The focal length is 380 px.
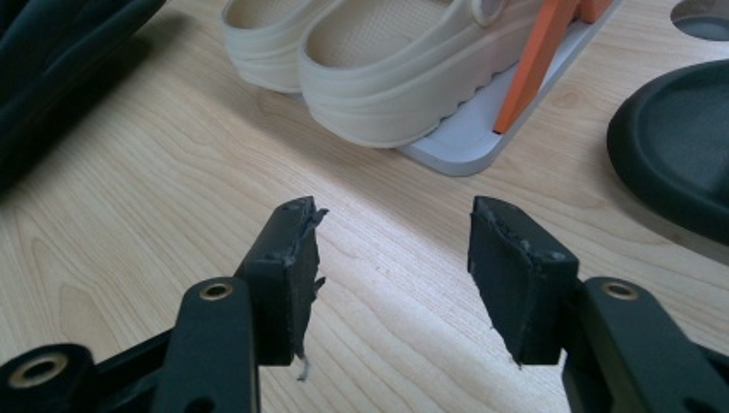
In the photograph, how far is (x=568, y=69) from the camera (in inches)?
9.34

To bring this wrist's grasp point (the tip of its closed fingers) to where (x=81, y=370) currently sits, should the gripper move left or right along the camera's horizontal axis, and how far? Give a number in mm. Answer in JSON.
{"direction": "left", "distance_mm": 49}

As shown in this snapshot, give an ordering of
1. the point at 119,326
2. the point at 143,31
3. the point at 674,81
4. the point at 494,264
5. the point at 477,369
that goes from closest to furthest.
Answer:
the point at 494,264 < the point at 477,369 < the point at 674,81 < the point at 119,326 < the point at 143,31

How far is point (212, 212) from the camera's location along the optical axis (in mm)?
242

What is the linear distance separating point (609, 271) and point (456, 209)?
0.076 m

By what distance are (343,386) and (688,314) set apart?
0.490 ft

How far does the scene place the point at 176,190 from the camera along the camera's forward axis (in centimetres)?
26.1

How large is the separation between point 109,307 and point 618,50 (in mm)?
353

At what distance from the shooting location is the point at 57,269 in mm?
247

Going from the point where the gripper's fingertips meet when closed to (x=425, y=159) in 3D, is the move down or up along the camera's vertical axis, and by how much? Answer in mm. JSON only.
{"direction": "up", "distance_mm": 34}

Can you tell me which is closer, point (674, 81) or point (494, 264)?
point (494, 264)

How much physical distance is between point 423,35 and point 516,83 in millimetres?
55

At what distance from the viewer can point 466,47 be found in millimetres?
196

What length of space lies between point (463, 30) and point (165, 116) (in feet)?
0.810

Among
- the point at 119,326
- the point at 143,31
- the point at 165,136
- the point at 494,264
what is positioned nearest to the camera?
the point at 494,264

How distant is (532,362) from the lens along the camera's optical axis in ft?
0.254

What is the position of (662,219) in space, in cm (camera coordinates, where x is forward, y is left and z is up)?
(17.6, -14.2, -0.6)

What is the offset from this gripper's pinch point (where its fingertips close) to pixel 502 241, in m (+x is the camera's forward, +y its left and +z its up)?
(-0.030, -0.022, -0.001)

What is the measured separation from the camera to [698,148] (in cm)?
17.0

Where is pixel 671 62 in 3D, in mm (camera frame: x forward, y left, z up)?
(223, -185, 86)

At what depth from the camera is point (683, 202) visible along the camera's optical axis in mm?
161

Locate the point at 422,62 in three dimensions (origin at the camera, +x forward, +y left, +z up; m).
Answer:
(0.184, -0.029, 0.071)

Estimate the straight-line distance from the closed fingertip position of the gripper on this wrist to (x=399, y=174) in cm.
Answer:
11.5

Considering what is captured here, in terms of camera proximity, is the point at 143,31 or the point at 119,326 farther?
the point at 143,31

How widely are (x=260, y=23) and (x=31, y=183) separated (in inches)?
9.09

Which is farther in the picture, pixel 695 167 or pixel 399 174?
pixel 399 174

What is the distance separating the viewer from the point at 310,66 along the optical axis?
19.3cm
